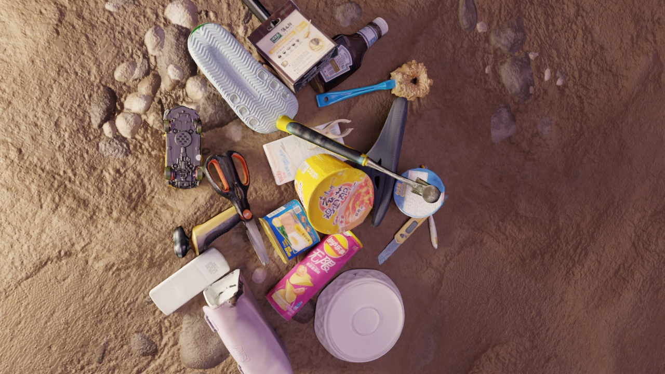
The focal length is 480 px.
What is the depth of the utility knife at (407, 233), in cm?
103.6
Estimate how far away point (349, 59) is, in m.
0.927
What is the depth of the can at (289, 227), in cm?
94.2
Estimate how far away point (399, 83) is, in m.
0.958
